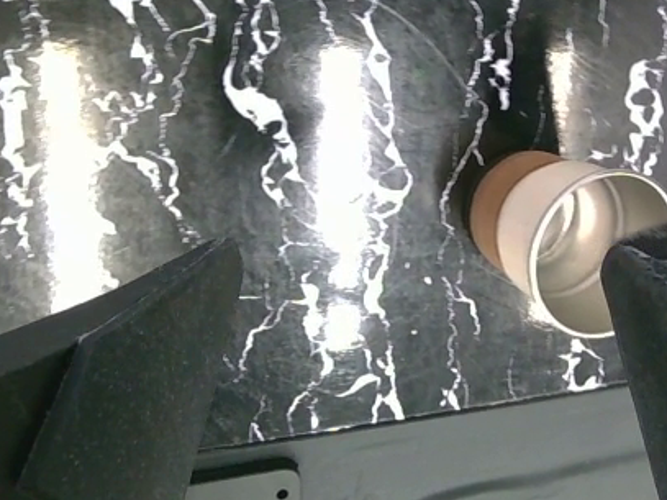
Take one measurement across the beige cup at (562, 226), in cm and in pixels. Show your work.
Physical size ≈ 6.5 cm
Opposite edges: (526, 292), (596, 166)
Size in the image = √((596 - 526)² + (292 - 166)²) = 144 px
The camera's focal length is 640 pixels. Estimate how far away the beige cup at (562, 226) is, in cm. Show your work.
Depth = focal length × physical size / size in the image = 640 × 6.5 / 144 = 28.9 cm
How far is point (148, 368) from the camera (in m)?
0.099
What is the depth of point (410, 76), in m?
0.321
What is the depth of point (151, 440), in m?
0.101
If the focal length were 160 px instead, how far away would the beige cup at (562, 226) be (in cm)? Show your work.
Depth = focal length × physical size / size in the image = 160 × 6.5 / 144 = 7.2 cm
